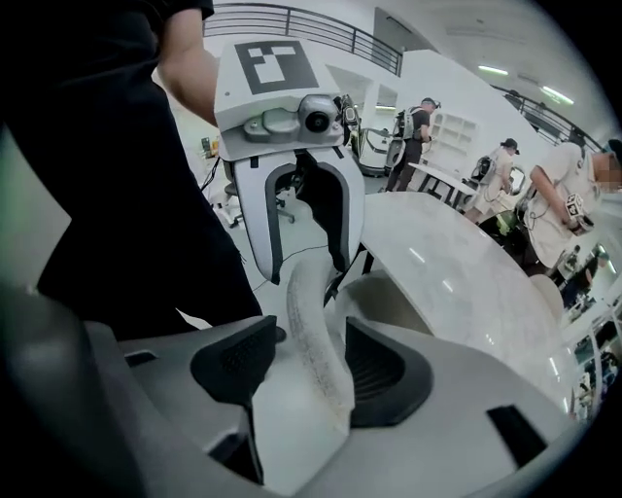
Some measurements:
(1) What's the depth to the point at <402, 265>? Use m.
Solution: 0.265 m
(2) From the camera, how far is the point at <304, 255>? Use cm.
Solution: 130.6 cm
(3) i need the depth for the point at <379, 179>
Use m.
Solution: 3.040 m
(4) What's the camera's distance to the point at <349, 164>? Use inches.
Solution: 4.9 in
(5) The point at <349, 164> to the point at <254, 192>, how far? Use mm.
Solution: 90 mm
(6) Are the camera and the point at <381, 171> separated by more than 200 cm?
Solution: yes
